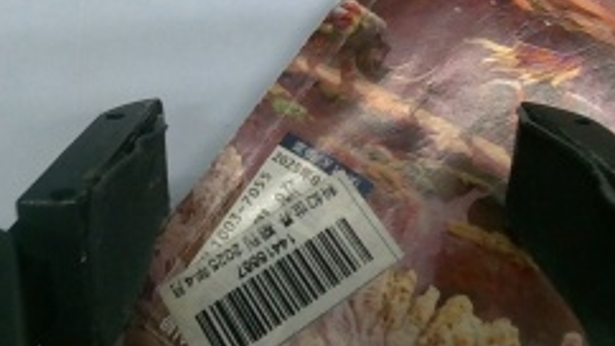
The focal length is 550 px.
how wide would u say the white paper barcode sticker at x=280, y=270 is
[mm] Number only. 20
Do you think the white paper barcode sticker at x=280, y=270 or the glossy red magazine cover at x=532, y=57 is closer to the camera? white paper barcode sticker
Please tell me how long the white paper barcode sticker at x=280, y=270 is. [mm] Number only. 41
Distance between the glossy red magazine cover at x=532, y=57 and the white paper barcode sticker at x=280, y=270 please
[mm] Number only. 73
